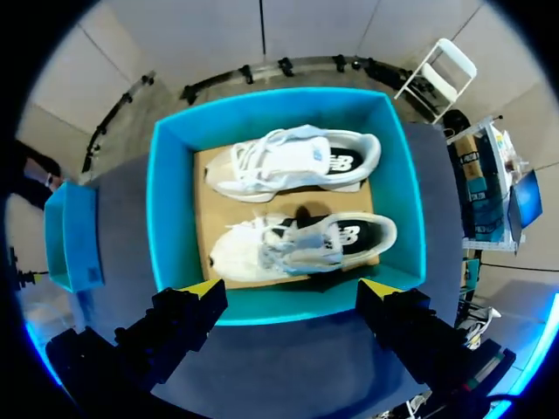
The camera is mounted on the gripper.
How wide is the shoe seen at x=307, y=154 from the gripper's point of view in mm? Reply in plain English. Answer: It's about 83 mm across.
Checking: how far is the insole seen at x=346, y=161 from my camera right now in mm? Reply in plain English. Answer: The camera is 303 mm from the insole seen at x=346, y=161.
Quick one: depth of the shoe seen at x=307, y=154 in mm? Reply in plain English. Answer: Looks like 250 mm.
